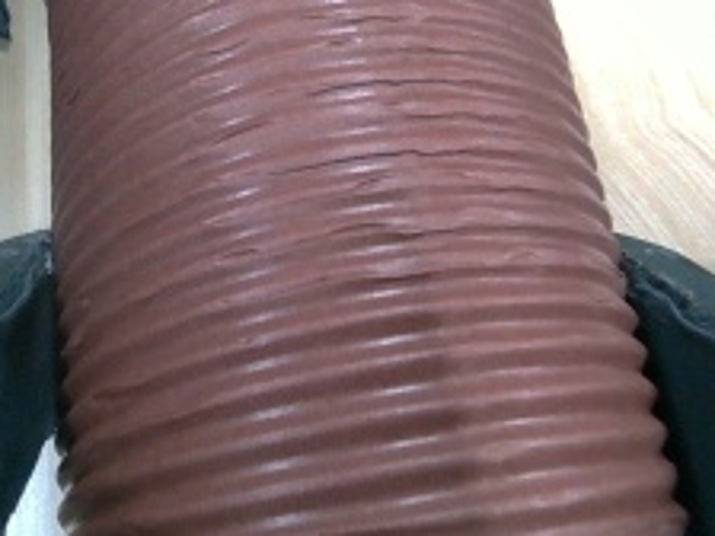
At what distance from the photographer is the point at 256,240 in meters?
0.064

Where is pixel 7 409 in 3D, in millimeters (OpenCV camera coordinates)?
(-37, 15, 70)

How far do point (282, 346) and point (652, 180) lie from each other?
21.2 cm

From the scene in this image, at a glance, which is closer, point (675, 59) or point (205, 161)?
point (205, 161)

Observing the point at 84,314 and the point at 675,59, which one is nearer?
the point at 84,314

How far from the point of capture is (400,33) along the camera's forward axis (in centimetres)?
7.1

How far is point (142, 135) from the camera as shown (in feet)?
0.232

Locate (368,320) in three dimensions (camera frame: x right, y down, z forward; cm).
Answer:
(0.1, 0.5, 6.2)

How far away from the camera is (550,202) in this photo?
7.4 centimetres

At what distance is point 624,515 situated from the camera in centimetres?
6.5

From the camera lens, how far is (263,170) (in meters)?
0.065

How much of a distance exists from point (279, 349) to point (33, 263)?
3.8cm

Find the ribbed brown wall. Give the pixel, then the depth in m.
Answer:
(327,237), 0.064 m

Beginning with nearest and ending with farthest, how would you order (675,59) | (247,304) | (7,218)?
(247,304)
(7,218)
(675,59)

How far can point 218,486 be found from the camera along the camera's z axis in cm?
6.0

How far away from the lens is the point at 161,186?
6.8 centimetres

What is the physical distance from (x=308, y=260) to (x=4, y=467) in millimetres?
41

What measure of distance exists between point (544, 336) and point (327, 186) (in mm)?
24
